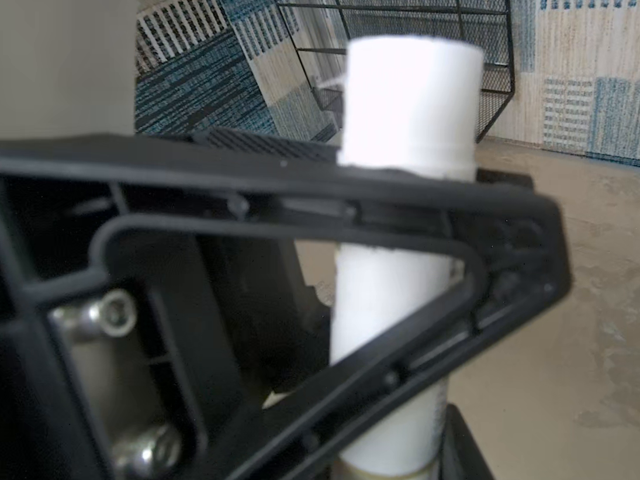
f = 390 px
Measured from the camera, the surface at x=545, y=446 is 32.1 centimetres away.
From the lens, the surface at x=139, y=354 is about 6.8 centimetres away.
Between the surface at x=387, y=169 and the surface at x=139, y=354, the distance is 4.7 centimetres.
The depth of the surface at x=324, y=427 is 6.5 centimetres.
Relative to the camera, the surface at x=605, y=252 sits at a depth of 40.9 centimetres.
